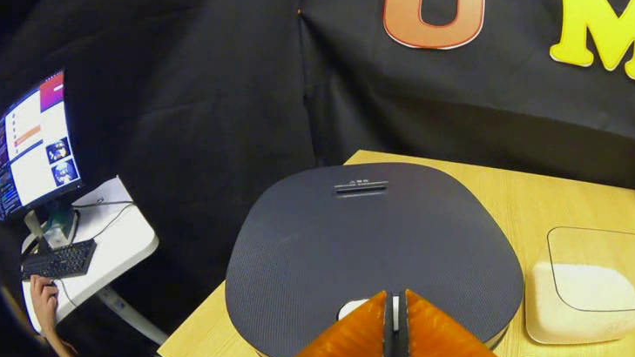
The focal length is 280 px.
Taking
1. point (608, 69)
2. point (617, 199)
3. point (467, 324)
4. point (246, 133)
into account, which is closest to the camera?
point (467, 324)

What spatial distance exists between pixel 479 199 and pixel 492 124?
23.0 centimetres

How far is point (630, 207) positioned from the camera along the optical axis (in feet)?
1.12

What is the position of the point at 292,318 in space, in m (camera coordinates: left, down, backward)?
(0.020, 0.092, -0.146)

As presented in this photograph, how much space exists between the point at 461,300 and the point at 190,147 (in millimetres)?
845

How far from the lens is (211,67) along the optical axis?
726 mm

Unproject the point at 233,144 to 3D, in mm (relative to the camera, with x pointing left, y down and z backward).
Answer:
(273, -120, -855)

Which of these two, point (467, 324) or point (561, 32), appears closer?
point (467, 324)

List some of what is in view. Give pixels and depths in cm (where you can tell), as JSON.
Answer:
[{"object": "rice cooker", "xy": [376, 240], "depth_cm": 19.3}, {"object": "white button", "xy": [352, 306]}, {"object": "monitor", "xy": [32, 144]}]

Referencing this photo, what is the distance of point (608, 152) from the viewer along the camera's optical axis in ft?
1.28

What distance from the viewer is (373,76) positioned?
71.1 cm

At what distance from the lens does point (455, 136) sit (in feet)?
2.17

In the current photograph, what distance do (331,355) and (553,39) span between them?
72.7cm

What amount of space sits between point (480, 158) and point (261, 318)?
2.311 ft

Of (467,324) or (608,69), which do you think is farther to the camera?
(608,69)

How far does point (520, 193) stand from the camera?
509 mm

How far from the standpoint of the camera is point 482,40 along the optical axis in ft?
1.64

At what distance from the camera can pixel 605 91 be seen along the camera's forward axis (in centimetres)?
33.5
